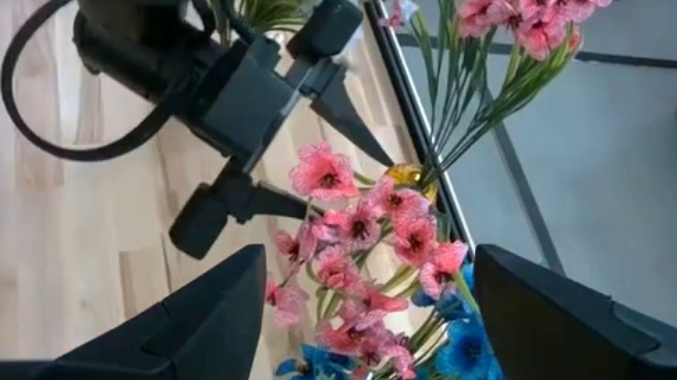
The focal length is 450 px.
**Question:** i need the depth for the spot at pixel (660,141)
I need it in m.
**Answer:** 2.39 meters.

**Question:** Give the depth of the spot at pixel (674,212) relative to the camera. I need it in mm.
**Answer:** 2180 millimeters.

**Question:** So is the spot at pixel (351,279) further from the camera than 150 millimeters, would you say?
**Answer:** Yes.

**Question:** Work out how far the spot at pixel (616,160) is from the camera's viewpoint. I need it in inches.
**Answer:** 86 inches.

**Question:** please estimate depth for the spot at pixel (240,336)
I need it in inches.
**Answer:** 3 inches.

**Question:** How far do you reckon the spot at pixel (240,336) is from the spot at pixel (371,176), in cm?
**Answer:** 54 centimeters.

